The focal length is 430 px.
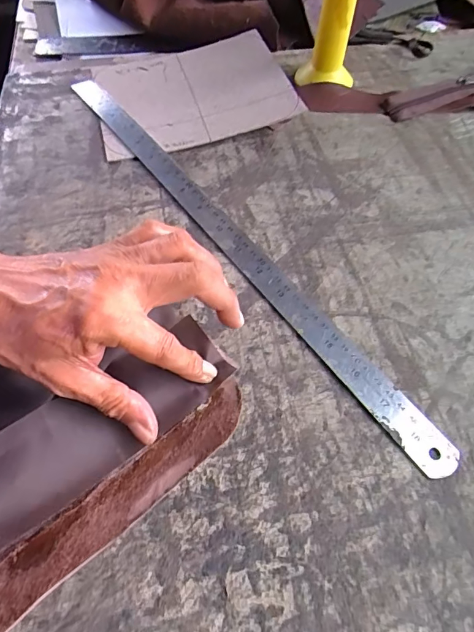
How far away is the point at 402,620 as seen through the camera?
213 mm

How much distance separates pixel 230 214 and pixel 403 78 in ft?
0.981

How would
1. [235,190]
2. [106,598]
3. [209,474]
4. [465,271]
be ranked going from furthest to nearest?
[235,190]
[465,271]
[209,474]
[106,598]

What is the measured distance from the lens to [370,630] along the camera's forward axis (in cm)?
21.1

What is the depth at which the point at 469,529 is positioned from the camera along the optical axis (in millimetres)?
236

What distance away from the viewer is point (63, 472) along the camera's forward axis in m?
0.226

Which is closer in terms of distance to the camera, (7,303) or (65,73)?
(7,303)

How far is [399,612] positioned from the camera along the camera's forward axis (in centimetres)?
21.5

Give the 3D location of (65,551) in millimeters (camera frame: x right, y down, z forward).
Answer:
(-86, 118, 219)

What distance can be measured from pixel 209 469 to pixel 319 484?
0.062 metres

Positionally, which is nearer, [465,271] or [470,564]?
[470,564]

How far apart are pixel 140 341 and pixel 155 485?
3.16 inches

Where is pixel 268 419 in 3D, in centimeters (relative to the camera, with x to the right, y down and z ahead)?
(1.9, 6.2, 26.3)

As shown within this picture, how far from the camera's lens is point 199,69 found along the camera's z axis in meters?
0.473

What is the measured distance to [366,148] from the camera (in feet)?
1.338

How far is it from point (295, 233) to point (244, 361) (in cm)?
12.0

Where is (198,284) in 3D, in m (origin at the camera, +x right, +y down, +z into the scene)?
(-0.021, -0.017, 0.235)

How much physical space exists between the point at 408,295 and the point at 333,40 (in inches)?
10.95

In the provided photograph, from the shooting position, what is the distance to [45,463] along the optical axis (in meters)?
0.226

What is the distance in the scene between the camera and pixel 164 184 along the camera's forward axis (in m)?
0.369

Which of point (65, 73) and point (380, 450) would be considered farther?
point (65, 73)

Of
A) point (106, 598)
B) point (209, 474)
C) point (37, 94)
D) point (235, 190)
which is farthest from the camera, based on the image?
point (37, 94)

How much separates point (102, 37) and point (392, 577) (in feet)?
2.087
